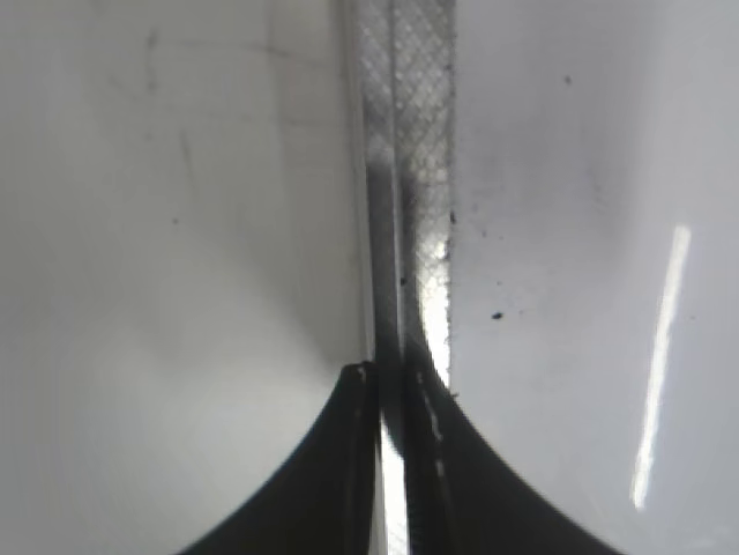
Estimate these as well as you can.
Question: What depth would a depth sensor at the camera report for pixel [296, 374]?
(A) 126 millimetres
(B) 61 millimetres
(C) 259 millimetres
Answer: (A)

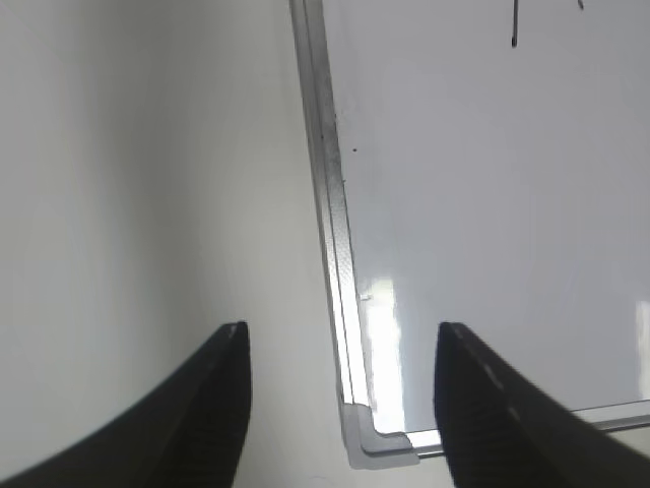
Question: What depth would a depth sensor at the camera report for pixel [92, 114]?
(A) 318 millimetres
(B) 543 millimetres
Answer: (A)

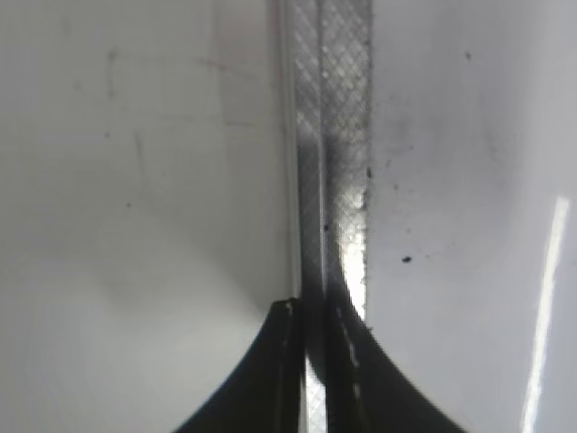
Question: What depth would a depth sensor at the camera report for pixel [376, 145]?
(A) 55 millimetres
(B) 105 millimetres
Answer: (B)

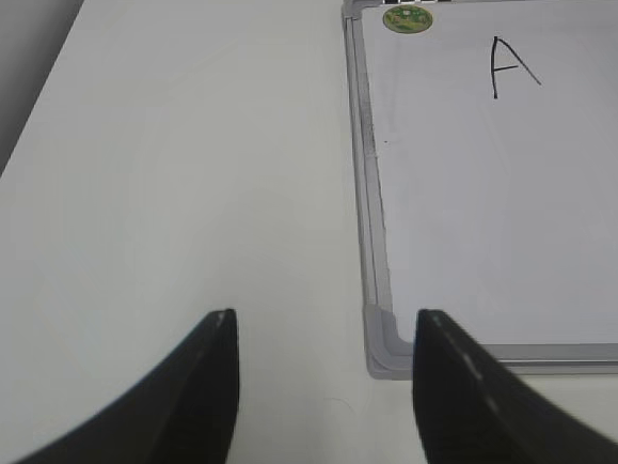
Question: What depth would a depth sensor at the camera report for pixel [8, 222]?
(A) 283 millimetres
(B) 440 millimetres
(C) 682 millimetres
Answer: (B)

